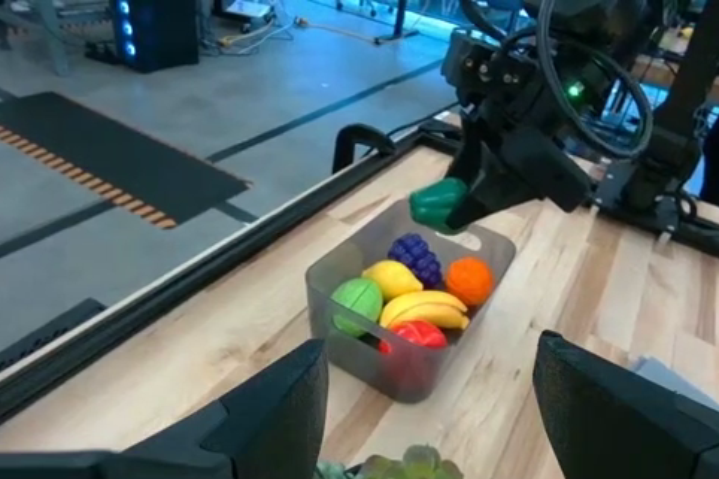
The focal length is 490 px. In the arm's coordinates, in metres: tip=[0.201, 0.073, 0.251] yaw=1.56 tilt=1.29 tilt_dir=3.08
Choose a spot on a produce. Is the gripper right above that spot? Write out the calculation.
Produce: pixel (387, 273)
Spot straight below the gripper: below the image
Offset right in the image: about 0.030 m
Offset up in the image: about 0.319 m
Image right, in the arm's axes = (cos(yaw), sin(yaw)) = (cos(1.56), sin(1.56)) = (0.011, 1.000)
Image up, in the arm's axes = (-sin(yaw), cos(yaw)) = (-1.000, 0.011)
Move = offset right * image right + offset up * image up = 0.030 * (0.011, 1.000) + 0.319 * (-1.000, 0.011) = (-0.319, 0.034) m
Goal = tip + move = (0.201, 0.073) + (-0.319, 0.034) = (-0.118, 0.107) m
Distance to move = sqrt((-0.319)^2 + 0.034^2) = 0.321 m
Lined up (within 0.02 m)? 0.321 >= 0.02, so no
